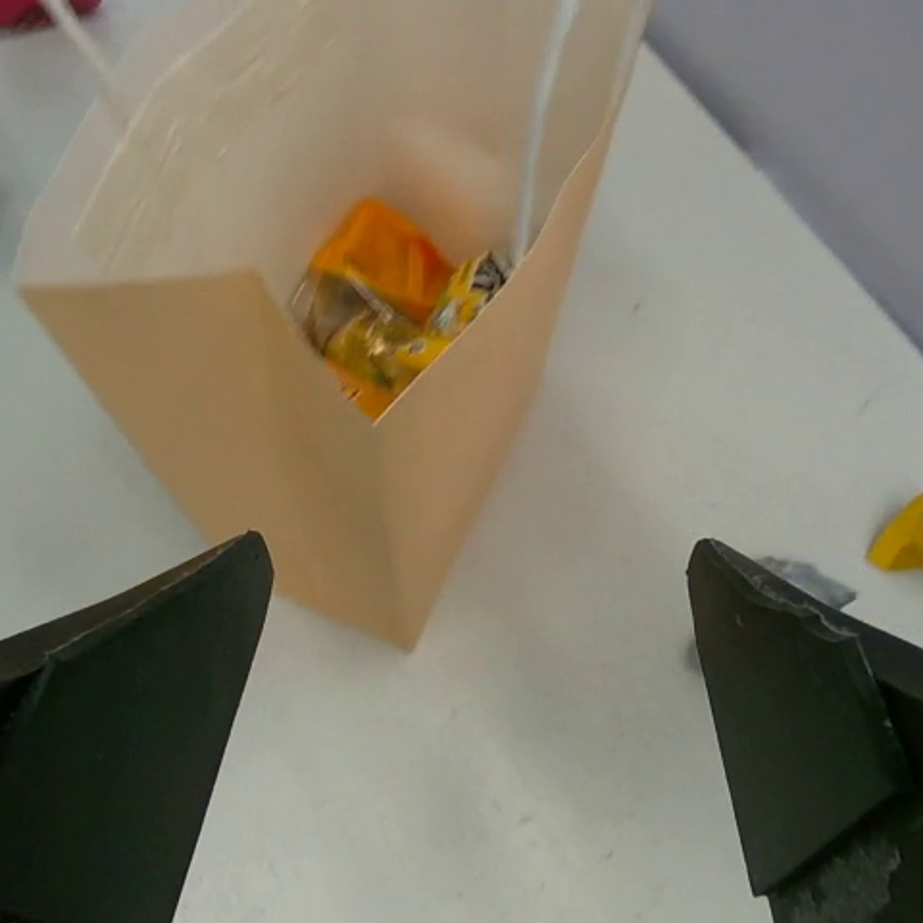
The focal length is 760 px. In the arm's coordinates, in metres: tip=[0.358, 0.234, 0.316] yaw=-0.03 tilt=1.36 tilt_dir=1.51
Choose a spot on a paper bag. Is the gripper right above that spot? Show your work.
Paper bag: at (233, 135)
Spot straight below the gripper: (415, 742)
Gap right in the picture ≈ -0.090 m
Gap up in the picture ≈ 0.185 m
Picture right, in the arm's axes = (cos(yaw), sin(yaw)) = (cos(-0.03), sin(-0.03)) = (1.000, -0.030)
Picture up, in the arm's axes = (-sin(yaw), cos(yaw)) = (0.030, 1.000)
Move = gap right × picture right + gap up × picture up = -0.090 × (1.000, -0.030) + 0.185 × (0.030, 1.000) = (-0.084, 0.188) m
Target = tip + move = (0.358, 0.234) + (-0.084, 0.188) = (0.274, 0.422) m
Distance to move = √((-0.084)² + 0.188²) = 0.206 m
Lined up (within 0.02 m)? 0.206 ≥ 0.02, so no
